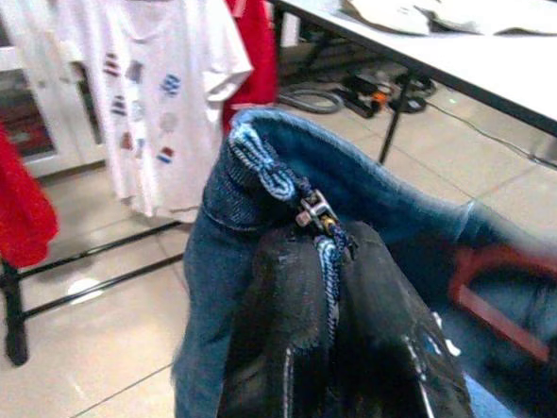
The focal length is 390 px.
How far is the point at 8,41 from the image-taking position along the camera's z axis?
0.990 m

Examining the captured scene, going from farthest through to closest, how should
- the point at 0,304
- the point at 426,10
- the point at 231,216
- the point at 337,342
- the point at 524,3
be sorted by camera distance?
1. the point at 0,304
2. the point at 524,3
3. the point at 426,10
4. the point at 231,216
5. the point at 337,342

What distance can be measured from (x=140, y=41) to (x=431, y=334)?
835 millimetres

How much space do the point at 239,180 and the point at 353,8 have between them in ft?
2.338

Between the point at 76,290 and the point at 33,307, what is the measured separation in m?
0.100

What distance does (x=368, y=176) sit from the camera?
103mm

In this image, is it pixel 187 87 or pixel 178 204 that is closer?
pixel 187 87

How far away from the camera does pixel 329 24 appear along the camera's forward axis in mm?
676

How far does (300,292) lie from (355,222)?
2.5cm

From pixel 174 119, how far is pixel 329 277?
83.7cm

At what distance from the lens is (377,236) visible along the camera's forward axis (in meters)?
0.079

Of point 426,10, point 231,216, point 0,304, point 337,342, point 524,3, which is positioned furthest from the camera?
point 0,304

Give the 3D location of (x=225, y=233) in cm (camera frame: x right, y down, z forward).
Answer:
(-1.4, 0.6, 9.8)

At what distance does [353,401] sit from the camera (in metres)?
0.063

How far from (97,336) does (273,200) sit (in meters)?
0.972

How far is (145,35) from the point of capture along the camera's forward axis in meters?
0.747

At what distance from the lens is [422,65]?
1.841 feet

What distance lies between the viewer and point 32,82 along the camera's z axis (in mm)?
1055

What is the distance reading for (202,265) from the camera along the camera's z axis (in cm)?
10.9

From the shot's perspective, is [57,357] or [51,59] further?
[51,59]

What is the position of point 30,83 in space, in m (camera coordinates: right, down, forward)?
(-0.681, -0.345, 1.057)

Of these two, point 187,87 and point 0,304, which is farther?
point 0,304

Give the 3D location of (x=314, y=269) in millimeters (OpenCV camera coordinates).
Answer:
(6, 11, 67)
